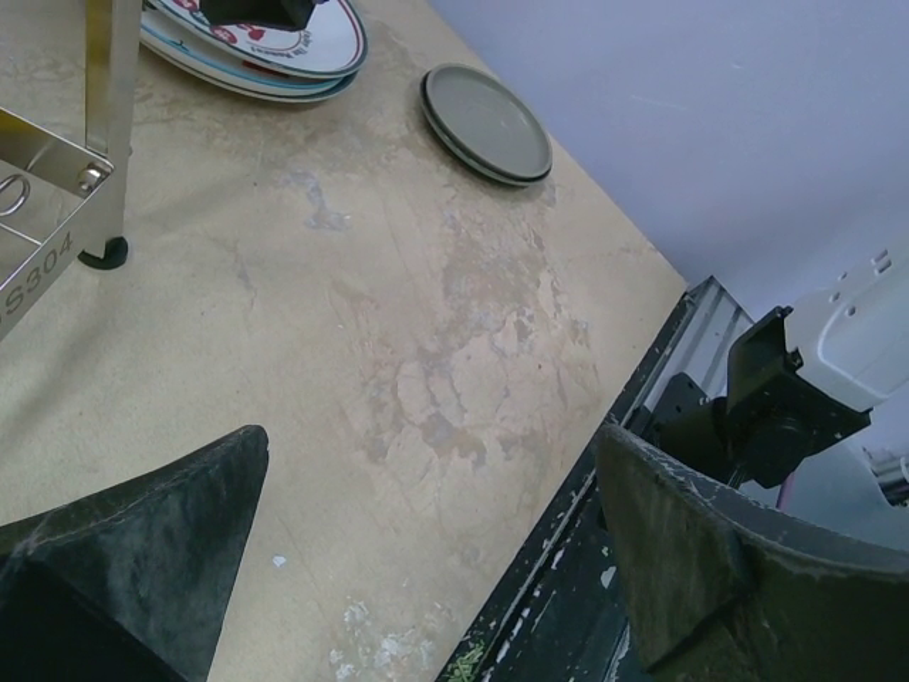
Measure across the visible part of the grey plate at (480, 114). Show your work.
Actual size ≈ 14.3 cm
Edges: (435, 68), (542, 175)
Apparent size = √((542 - 435)² + (175 - 68)²) = 151 px
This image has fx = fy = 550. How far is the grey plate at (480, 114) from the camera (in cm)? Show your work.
Distance = focal length × actual size / apparent size = 550 × 14.3 / 151 = 52.1 cm
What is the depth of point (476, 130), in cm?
52.4
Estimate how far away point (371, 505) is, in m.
0.302
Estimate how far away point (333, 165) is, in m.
0.419
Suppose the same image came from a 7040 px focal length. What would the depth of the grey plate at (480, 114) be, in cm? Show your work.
Distance = focal length × actual size / apparent size = 7040 × 14.3 / 151 = 666.7 cm
